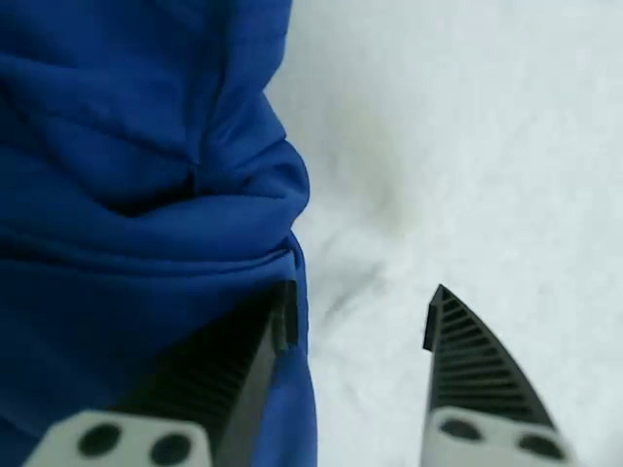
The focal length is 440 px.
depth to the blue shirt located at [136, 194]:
13 centimeters
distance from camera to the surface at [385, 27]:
12 centimeters
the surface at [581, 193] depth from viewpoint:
13 centimeters
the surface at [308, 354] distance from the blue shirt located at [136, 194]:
8 centimeters
